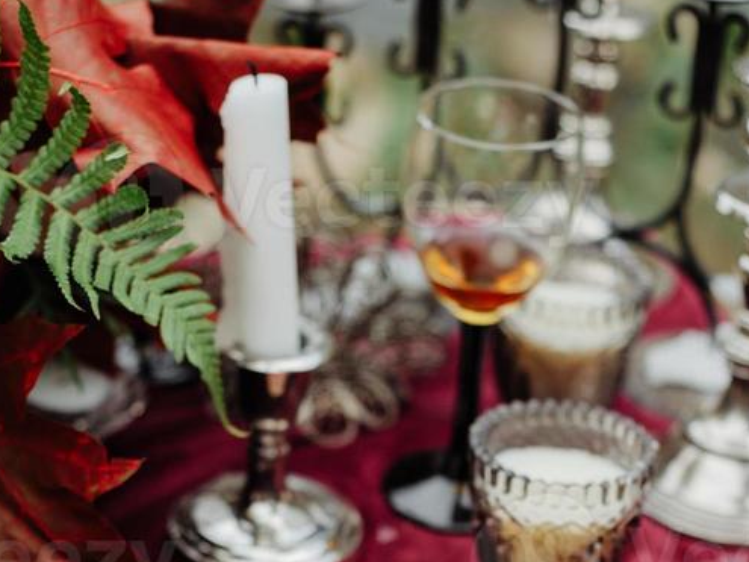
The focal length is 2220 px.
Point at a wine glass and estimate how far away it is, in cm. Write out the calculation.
Location: (480, 246)
Endpoints: (430, 527), (512, 82)
Apparent size = √((512 - 430)² + (527 - 82)²) = 452 px
Real size ≈ 23.3 cm
Distance from the camera = focal length × real size / apparent size = 2220 × 23.3 / 452 = 114.4 cm
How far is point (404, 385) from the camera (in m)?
1.27
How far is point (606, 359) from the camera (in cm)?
120.5
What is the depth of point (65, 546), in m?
1.03
